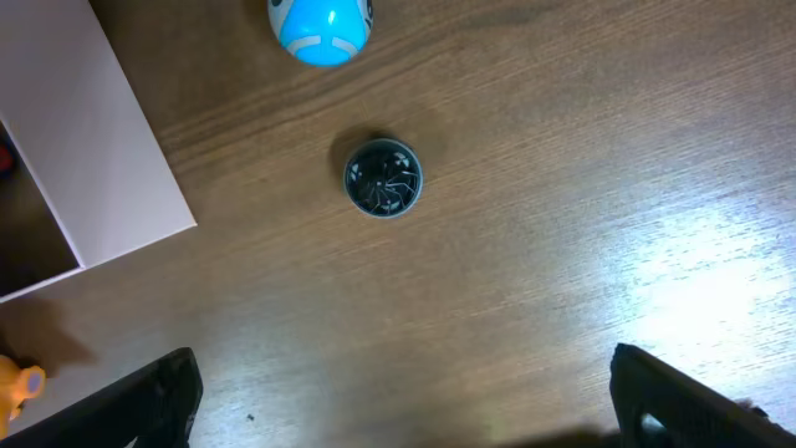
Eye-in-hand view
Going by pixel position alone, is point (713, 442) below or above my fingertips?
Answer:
Point (713, 442) appears below the fingertips in the picture.
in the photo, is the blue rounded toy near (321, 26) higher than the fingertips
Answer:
Yes.
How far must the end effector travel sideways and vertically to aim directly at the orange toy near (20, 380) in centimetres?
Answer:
Move the gripper 33.8 centimeters to the left and 20.8 centimeters down.
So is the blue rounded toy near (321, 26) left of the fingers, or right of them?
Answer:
Left for the blue rounded toy near (321, 26).
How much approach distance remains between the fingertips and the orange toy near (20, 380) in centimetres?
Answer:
The orange toy near (20, 380): 19.5 centimeters.
